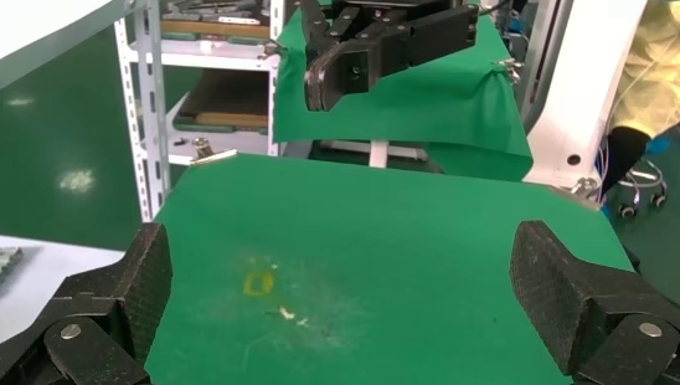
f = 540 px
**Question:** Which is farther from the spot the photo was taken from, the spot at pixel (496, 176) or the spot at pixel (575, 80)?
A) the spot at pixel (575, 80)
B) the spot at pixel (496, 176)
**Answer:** A) the spot at pixel (575, 80)

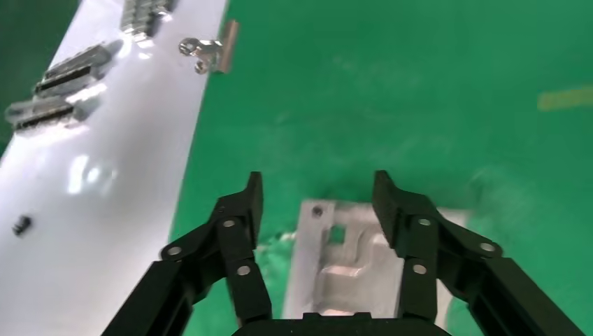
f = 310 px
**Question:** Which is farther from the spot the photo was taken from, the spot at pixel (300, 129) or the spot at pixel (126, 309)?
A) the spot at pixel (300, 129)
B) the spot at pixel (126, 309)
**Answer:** A) the spot at pixel (300, 129)

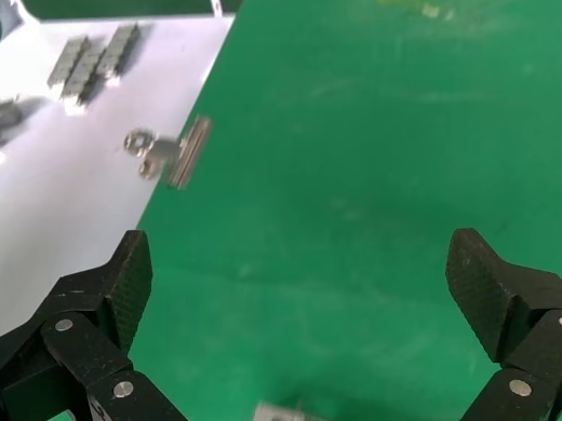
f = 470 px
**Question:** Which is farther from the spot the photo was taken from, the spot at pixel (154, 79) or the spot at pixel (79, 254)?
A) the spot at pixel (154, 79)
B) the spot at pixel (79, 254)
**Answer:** A) the spot at pixel (154, 79)

